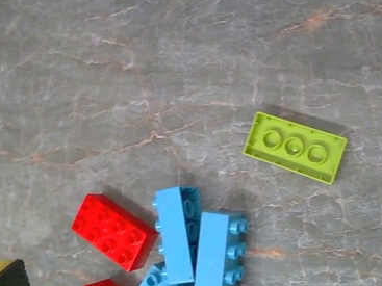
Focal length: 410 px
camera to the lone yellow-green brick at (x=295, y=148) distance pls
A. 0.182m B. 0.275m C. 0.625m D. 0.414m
B
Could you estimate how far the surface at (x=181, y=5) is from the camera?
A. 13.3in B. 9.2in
A
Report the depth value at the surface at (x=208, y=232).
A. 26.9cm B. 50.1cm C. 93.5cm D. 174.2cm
A
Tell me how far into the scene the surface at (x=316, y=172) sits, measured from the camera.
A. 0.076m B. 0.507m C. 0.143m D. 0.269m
D
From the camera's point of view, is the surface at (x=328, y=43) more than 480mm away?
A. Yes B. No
B
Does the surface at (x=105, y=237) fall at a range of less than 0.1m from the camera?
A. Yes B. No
B
